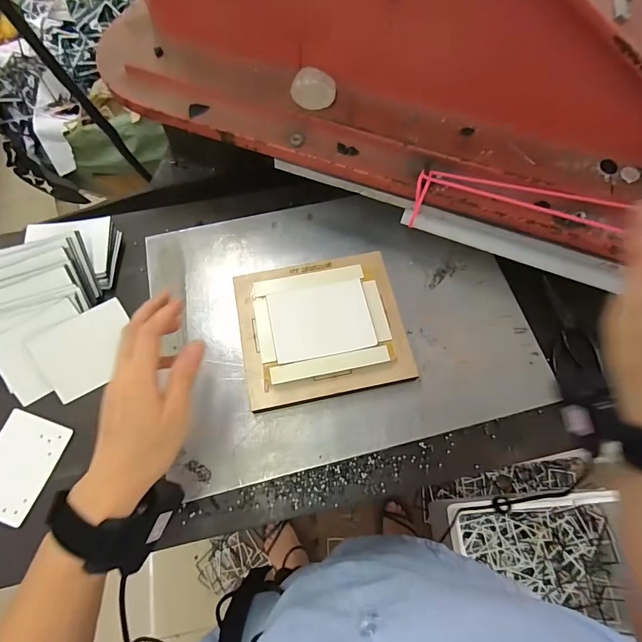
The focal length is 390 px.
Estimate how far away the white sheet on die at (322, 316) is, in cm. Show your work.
Edges: (271, 333), (371, 315)
Actual span ≈ 10.9 cm
Span in the image = √((371 − 271)² + (333 − 315)²) = 102 px
Distance from the camera = focal length × actual span ÷ span in the image = 390 × 10.9 ÷ 102 = 41.7 cm
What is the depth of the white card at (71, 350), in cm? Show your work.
Edges: (36, 365), (129, 317)
Actual span ≈ 12.1 cm
Span in the image = √((129 − 36)² + (365 − 317)²) = 105 px
Distance from the camera = focal length × actual span ÷ span in the image = 390 × 12.1 ÷ 105 = 44.9 cm
